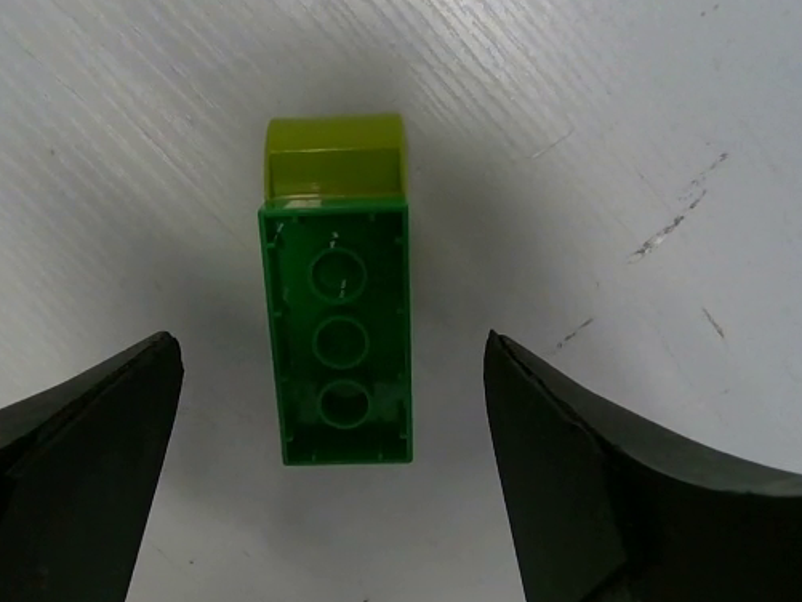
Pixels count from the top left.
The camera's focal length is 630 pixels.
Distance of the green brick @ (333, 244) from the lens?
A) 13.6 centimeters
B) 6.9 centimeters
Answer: A
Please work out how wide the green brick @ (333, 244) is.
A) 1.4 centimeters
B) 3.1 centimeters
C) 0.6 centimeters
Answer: B
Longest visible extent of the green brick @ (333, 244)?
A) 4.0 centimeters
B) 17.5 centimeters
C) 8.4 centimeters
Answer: C
